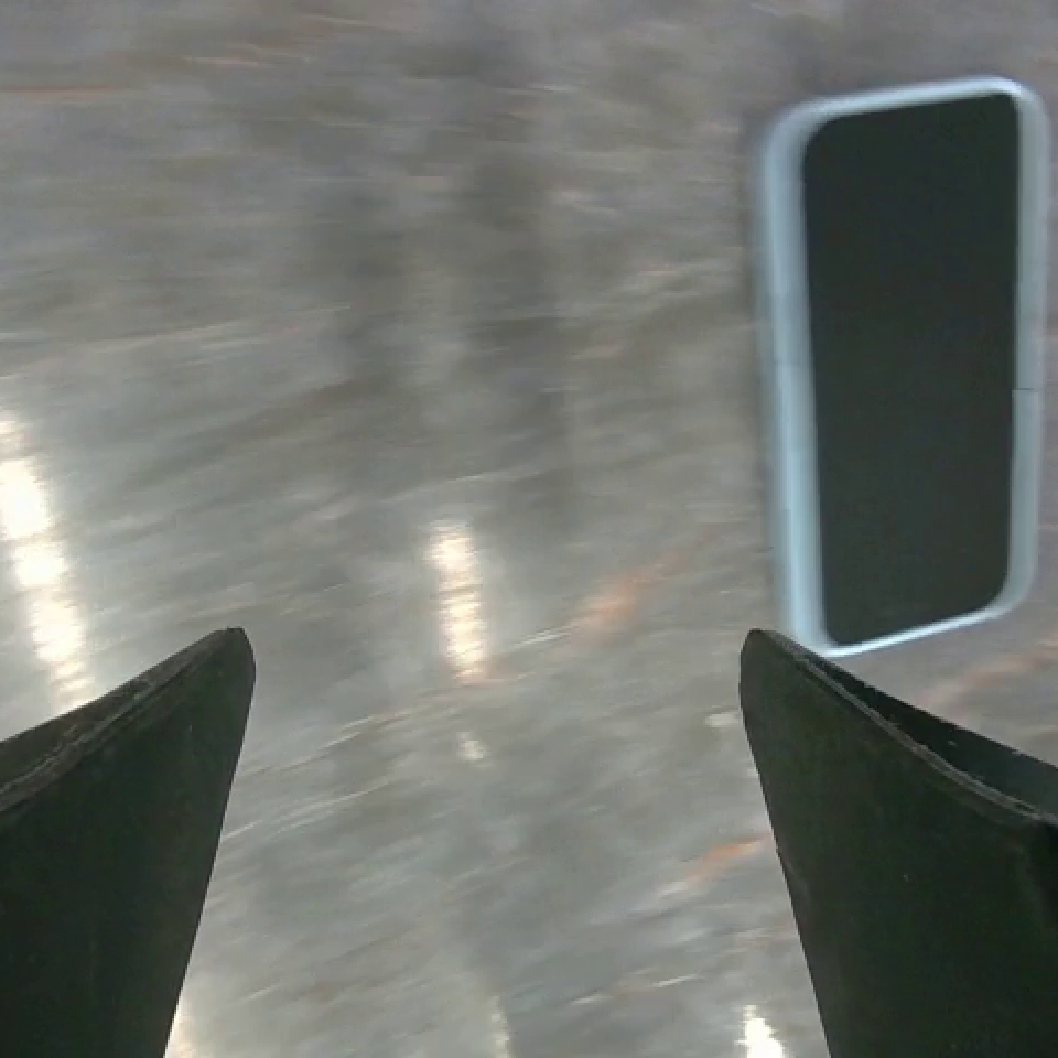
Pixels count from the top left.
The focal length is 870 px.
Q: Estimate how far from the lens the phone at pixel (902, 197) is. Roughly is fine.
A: 0.23 m.
